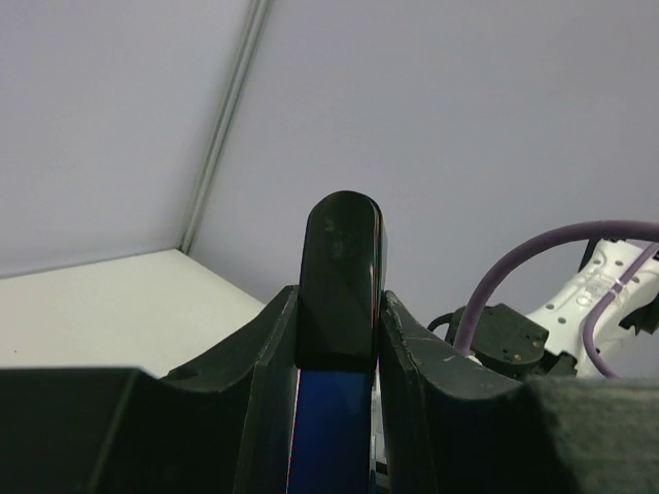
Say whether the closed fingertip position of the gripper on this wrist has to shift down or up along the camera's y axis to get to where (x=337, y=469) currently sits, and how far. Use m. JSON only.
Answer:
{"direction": "down", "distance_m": 0.043}

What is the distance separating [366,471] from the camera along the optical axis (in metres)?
0.11

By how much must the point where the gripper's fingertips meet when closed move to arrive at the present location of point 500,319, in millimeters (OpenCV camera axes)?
(112, 30, 123)

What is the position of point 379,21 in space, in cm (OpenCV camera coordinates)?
(8.8, -44.7, 78.8)

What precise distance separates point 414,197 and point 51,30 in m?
0.64

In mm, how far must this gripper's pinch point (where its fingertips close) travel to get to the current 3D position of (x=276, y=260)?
796

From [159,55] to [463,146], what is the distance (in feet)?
1.92

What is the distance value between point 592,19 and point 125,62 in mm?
785

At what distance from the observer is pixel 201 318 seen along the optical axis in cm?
74.3

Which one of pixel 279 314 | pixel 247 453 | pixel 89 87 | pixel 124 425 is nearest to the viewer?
pixel 124 425

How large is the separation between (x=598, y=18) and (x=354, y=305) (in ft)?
2.61

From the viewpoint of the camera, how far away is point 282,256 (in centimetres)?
92.5

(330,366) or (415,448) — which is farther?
(330,366)

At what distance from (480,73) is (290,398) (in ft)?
2.53

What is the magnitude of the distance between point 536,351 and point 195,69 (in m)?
0.81

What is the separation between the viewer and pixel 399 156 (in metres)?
0.80

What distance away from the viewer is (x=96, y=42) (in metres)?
0.61

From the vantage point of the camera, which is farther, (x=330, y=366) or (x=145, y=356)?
(x=145, y=356)

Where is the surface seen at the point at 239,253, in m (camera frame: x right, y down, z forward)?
(-0.229, 0.015, 0.969)

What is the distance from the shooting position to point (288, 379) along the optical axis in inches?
4.17

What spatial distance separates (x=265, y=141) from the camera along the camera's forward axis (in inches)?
35.84

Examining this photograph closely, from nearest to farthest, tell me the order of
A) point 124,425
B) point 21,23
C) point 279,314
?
1. point 124,425
2. point 279,314
3. point 21,23

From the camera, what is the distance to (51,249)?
71.4 cm

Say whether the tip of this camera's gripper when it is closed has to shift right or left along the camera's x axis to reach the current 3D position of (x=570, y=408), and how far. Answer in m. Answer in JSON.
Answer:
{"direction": "right", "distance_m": 0.018}

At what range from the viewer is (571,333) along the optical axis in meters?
0.34

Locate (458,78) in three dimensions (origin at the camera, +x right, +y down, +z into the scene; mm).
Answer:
(232, -316, 748)

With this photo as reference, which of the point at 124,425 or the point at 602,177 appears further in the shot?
the point at 602,177
